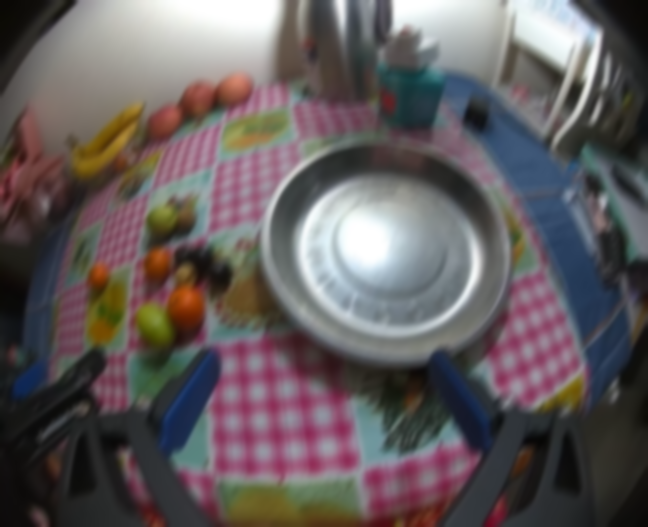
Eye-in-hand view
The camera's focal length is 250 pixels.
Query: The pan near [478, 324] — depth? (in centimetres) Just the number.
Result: 16.6
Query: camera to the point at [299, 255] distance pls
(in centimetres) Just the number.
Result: 23.4
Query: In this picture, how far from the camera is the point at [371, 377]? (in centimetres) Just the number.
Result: 18.6
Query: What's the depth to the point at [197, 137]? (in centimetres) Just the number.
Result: 34.5
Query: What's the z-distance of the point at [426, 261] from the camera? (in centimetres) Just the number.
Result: 22.2
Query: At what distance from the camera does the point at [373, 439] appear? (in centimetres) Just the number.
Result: 15.9
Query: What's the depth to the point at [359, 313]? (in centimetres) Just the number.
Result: 21.1
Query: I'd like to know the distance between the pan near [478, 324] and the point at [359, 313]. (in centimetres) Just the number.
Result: 10.1
